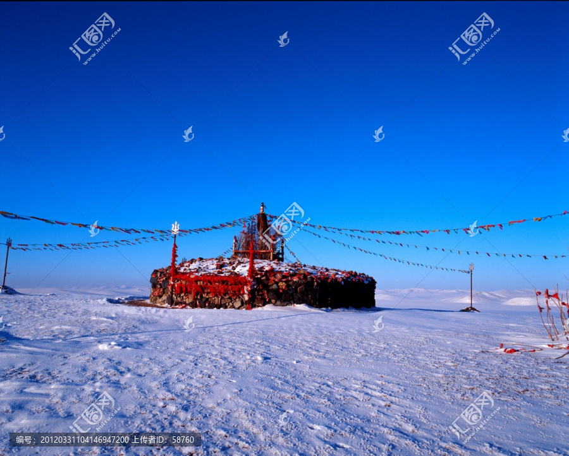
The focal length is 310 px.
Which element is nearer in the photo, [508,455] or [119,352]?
[508,455]

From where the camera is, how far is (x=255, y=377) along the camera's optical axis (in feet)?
13.4

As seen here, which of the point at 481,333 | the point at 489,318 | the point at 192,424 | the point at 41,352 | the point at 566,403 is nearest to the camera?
the point at 192,424

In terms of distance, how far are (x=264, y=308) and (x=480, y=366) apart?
8.62m

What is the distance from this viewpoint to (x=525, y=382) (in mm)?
3928

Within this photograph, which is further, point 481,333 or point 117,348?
point 481,333

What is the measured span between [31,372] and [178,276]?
10.4 m

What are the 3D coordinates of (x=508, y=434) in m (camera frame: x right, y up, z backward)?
(1.90, -1.75, -2.64)

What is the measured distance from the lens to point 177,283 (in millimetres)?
14188

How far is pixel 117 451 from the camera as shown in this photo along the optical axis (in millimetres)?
2367

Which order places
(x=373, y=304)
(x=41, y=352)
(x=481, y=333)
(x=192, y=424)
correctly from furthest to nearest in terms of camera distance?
1. (x=373, y=304)
2. (x=481, y=333)
3. (x=41, y=352)
4. (x=192, y=424)

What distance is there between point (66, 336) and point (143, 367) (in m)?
2.94

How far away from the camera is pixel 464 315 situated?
12383 mm

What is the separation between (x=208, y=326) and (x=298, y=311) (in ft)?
14.2

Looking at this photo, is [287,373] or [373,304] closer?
[287,373]

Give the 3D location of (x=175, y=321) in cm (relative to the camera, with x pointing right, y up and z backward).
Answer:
(-319, -274, -910)

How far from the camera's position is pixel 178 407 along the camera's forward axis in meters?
3.09

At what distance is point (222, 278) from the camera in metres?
13.2

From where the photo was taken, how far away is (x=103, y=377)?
153 inches

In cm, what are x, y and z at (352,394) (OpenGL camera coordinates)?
(77, -188, -352)

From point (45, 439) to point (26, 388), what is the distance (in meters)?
1.30

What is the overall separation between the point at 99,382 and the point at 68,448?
1.42m

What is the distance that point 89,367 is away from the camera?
13.9ft
